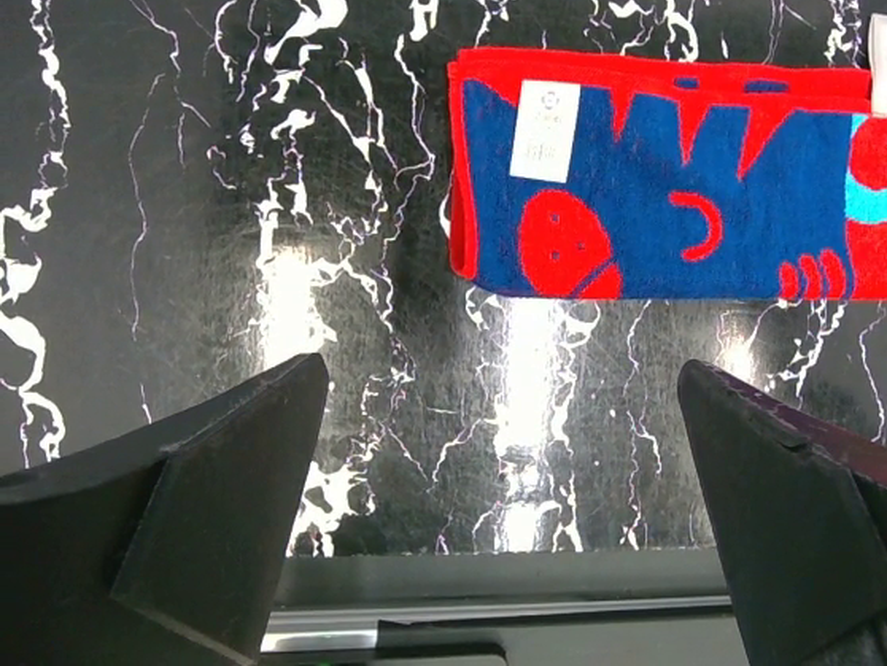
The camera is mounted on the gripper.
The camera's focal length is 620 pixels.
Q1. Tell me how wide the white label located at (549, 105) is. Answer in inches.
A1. 1.2

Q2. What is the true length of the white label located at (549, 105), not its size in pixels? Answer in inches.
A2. 1.9

